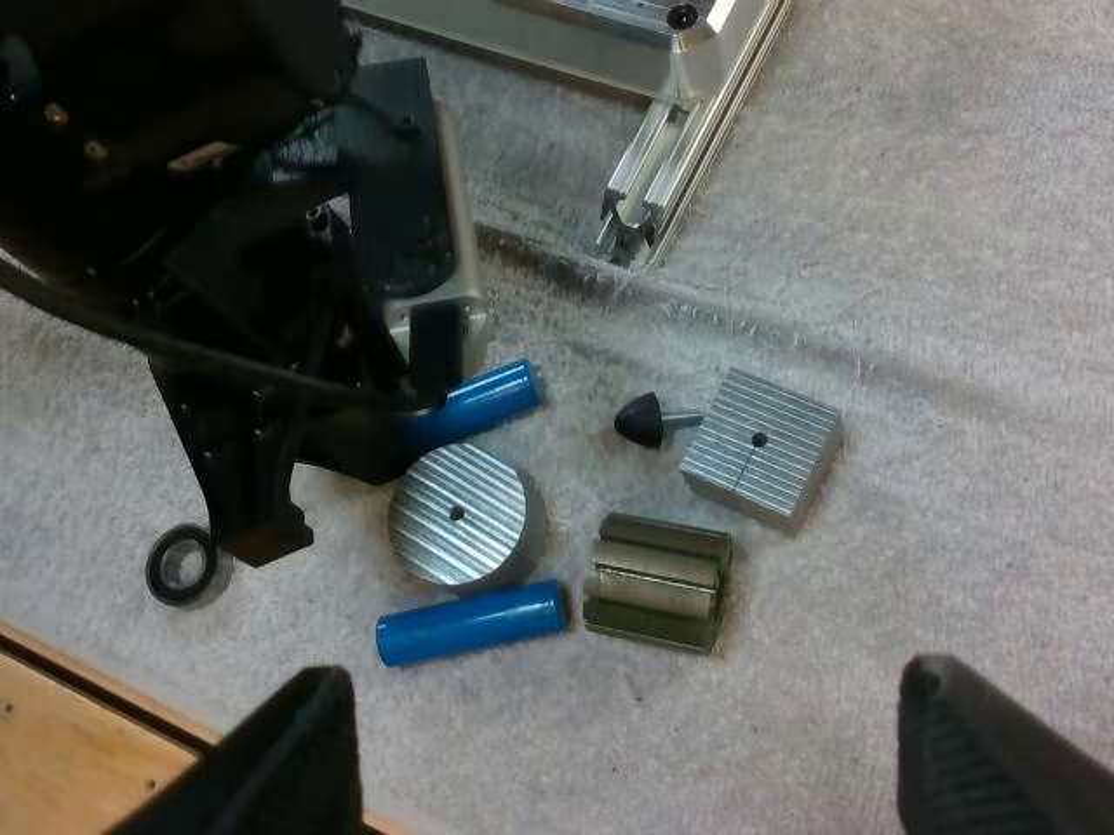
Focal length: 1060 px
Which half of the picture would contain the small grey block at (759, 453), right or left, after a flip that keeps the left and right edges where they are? right
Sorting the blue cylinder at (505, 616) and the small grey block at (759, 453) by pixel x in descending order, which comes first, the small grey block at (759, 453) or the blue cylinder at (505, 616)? the small grey block
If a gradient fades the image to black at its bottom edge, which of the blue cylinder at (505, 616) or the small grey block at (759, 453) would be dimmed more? the blue cylinder
